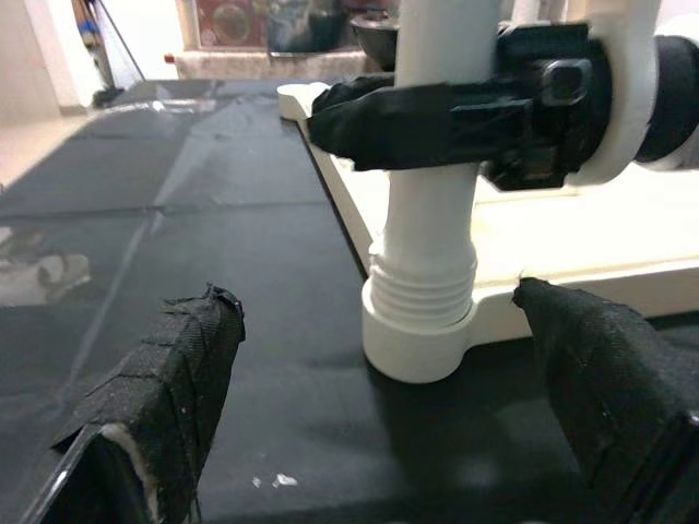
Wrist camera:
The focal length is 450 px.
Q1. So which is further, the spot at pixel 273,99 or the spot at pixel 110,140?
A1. the spot at pixel 273,99

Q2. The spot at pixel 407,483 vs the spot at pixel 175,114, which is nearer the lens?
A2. the spot at pixel 407,483

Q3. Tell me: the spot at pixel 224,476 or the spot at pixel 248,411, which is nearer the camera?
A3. the spot at pixel 224,476

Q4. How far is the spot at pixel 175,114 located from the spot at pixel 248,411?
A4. around 545 mm

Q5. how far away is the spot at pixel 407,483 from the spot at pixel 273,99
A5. around 654 mm

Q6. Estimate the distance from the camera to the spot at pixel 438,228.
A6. around 178 mm

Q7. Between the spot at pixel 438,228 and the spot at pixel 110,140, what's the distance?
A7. around 488 mm

